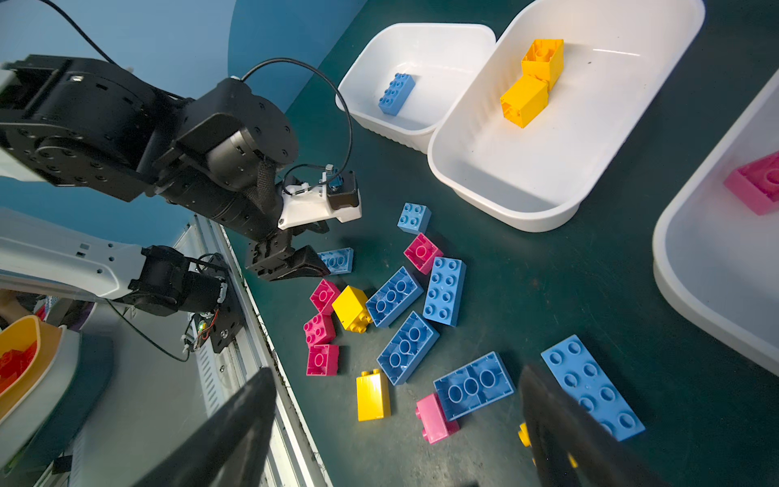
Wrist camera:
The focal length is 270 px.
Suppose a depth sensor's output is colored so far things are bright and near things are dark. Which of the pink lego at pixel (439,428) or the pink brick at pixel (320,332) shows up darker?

the pink lego

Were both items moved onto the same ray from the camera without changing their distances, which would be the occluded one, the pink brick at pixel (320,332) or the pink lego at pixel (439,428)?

the pink brick

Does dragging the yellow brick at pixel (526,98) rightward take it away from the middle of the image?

yes

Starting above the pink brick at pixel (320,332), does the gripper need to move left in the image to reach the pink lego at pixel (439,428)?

no

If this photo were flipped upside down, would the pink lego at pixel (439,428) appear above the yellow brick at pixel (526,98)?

yes

